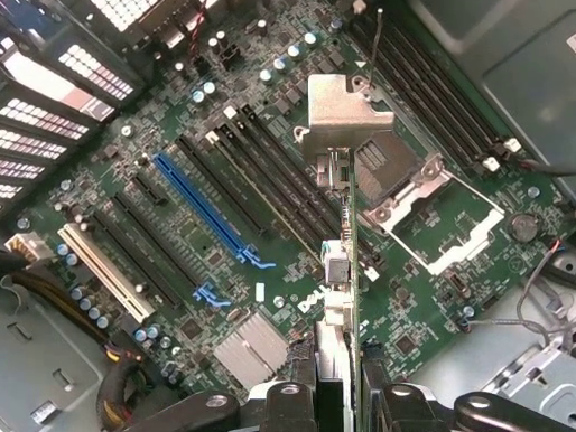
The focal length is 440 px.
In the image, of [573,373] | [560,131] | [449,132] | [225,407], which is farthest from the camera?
[449,132]

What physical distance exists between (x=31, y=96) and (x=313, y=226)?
0.186 m

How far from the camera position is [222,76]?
0.322 m

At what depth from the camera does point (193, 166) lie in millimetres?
322

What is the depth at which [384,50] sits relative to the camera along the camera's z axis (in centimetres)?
31.9

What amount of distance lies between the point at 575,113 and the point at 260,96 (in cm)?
20.3

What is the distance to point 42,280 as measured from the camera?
30.9 cm

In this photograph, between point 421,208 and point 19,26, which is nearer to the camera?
point 19,26

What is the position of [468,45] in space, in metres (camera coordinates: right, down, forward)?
(0.123, -0.116, 0.295)

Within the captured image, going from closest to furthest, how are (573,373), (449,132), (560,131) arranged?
(573,373)
(560,131)
(449,132)

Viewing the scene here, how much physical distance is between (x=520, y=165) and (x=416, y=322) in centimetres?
13.5

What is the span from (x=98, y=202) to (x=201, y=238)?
7.9cm

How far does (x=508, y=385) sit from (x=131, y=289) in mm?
255

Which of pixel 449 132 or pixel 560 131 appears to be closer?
pixel 560 131

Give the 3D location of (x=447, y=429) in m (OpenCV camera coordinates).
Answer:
(0.033, 0.044, 0.087)

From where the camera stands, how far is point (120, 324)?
0.322 metres

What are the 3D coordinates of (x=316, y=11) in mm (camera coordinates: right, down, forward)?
(21, -147, 320)

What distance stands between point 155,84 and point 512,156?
0.259m

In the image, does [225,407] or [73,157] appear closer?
[225,407]

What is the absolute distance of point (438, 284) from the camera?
32.0 centimetres

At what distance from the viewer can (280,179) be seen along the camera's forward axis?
321 millimetres

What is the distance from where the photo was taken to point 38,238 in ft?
1.061

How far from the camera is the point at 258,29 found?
32.1 cm
